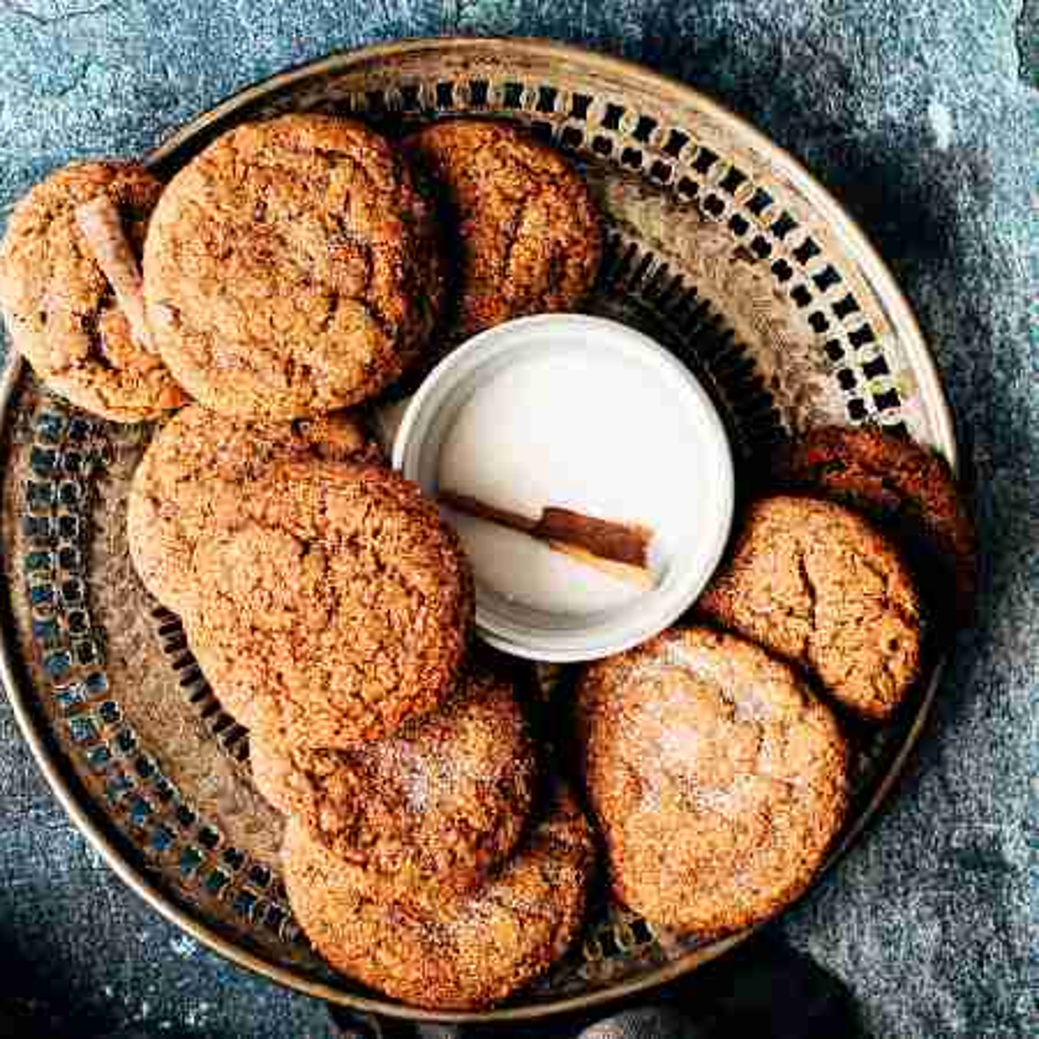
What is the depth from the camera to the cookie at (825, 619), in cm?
73.8
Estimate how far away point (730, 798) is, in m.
0.746
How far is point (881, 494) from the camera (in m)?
0.754
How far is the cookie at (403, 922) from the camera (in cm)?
76.2
